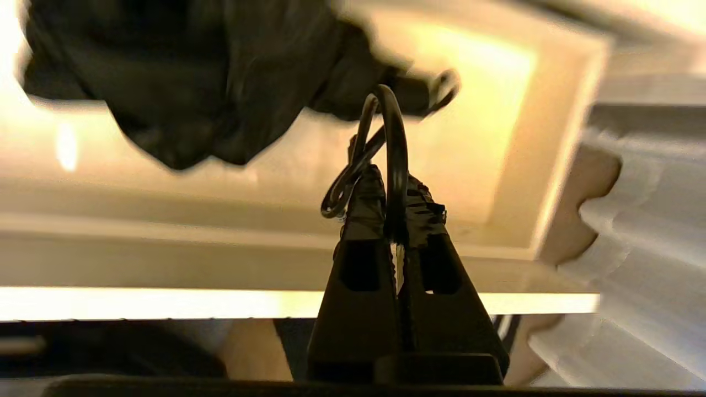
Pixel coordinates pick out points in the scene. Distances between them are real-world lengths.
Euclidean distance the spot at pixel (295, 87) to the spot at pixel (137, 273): 13.6 cm.
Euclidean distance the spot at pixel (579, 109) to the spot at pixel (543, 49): 6.6 cm.
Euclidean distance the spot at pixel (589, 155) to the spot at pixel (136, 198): 85.9 cm.
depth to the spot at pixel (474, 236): 33.9 cm.
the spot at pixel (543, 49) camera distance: 32.5 cm.
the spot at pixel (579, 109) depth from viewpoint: 30.8 cm.
